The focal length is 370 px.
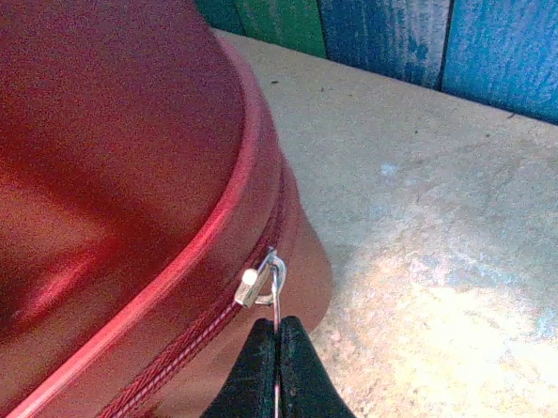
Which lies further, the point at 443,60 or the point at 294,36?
the point at 294,36

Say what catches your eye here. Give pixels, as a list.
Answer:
- slider [255, 283]

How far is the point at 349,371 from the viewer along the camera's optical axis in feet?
0.601

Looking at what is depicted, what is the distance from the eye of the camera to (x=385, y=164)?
0.225m

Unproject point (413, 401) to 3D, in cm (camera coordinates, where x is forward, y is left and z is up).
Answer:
(17.0, -6.2, -8.9)

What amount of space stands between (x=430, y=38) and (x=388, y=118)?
5.6 centimetres

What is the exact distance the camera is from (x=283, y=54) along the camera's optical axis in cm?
29.3

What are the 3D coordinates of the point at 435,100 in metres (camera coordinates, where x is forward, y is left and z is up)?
(0.233, -0.099, 0.068)

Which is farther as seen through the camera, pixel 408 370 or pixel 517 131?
pixel 517 131

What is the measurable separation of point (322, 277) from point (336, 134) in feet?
0.348

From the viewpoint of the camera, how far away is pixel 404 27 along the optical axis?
0.778 ft

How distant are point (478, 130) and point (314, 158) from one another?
0.098 meters

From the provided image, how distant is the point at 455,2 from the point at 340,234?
0.144 m

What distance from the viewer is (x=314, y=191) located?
23.3cm

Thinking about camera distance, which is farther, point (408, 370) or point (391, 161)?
point (391, 161)

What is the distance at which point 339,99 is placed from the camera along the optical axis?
0.257 m

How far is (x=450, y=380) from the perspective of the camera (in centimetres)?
16.9

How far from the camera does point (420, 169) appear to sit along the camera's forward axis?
0.710ft
